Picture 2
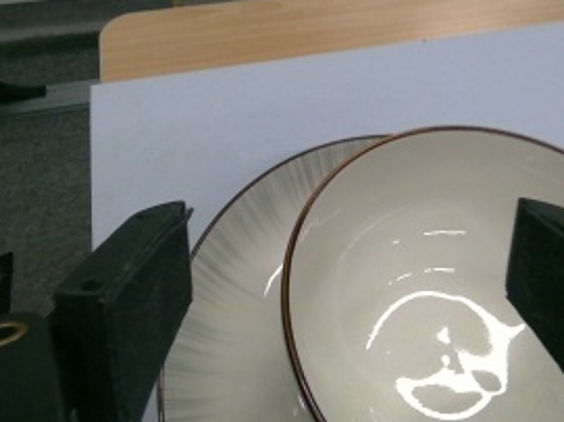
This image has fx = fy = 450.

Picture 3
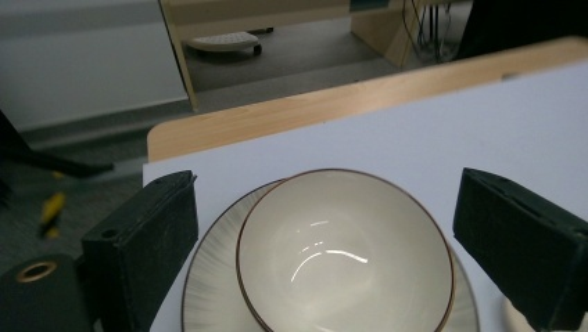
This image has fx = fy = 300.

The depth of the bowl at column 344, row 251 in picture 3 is 23.3 cm.
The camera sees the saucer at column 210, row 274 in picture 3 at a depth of 20.6 cm.
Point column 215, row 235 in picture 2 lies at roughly 17.0 cm from the camera.
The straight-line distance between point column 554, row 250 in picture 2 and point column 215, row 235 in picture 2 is 11.5 cm.
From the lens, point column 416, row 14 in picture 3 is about 147.5 cm away.
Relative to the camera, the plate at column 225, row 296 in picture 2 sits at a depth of 17.1 cm.
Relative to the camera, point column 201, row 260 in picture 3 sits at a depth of 20.4 cm.
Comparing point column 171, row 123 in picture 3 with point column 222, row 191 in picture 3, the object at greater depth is point column 171, row 123 in picture 3.
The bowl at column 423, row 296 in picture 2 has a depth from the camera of 18.3 cm.
